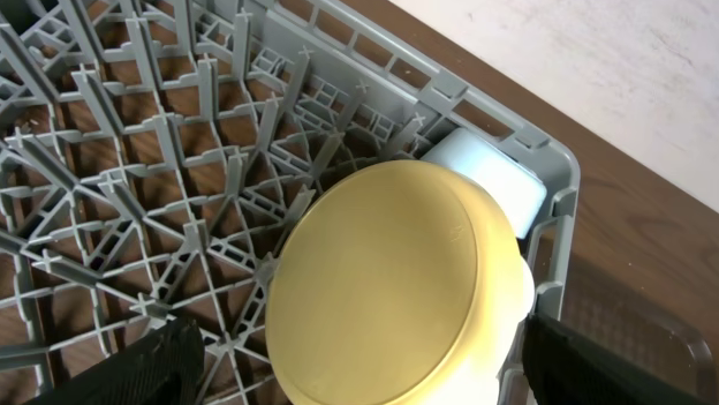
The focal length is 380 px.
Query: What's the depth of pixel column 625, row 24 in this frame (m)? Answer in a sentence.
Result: Looking through the camera, pixel column 625, row 24 is about 0.386 metres away.
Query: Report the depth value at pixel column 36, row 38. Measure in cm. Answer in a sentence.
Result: Relative to the camera, pixel column 36, row 38 sits at a depth of 30.7 centimetres.
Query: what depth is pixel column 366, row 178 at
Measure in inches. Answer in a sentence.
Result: The z-distance from the camera to pixel column 366, row 178 is 10.7 inches.
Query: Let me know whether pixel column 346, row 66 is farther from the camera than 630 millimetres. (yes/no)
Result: No
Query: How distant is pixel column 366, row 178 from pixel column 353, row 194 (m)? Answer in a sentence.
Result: A straight line from pixel column 353, row 194 to pixel column 366, row 178 would be 0.015 metres long.
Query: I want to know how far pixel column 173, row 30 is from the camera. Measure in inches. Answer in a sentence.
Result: Measured from the camera, pixel column 173, row 30 is 13.8 inches away.
